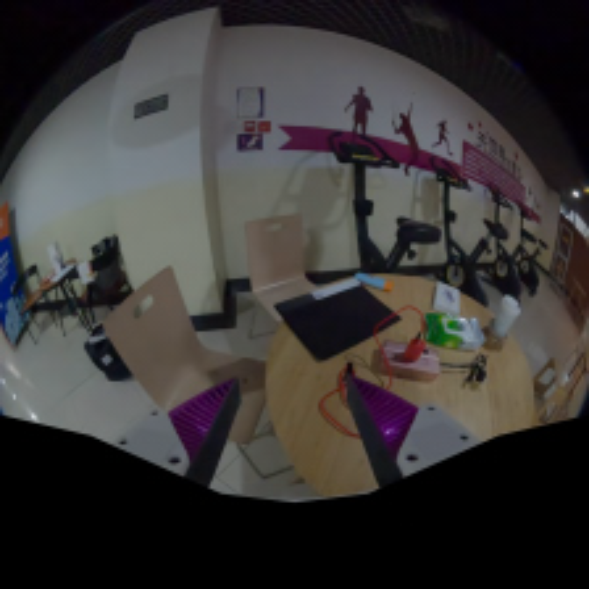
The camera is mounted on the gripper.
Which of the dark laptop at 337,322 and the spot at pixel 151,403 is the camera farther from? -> The spot at pixel 151,403 is deeper.
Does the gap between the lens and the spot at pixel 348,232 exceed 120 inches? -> no
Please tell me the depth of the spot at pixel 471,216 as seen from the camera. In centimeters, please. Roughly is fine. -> Approximately 232 centimeters.
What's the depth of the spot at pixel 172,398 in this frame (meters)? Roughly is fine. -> Approximately 0.77 meters.
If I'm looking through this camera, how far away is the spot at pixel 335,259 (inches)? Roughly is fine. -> The depth is 89 inches.
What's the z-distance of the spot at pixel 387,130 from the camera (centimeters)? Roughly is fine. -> Around 159 centimeters.
